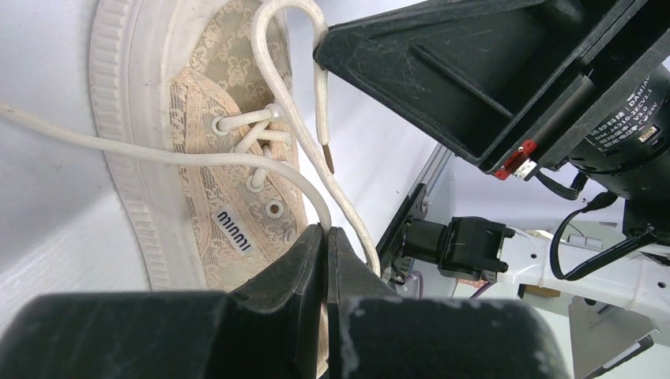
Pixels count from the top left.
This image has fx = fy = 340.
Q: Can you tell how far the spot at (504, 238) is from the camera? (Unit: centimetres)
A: About 44.6 centimetres.
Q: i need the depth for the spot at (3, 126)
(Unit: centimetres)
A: Its depth is about 13.3 centimetres.
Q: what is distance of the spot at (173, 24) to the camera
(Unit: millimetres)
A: 137 millimetres or so.
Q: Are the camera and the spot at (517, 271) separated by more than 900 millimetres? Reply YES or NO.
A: NO
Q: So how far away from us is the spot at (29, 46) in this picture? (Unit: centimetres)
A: Its depth is about 13.5 centimetres.
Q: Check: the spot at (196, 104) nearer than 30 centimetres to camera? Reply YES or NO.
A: YES
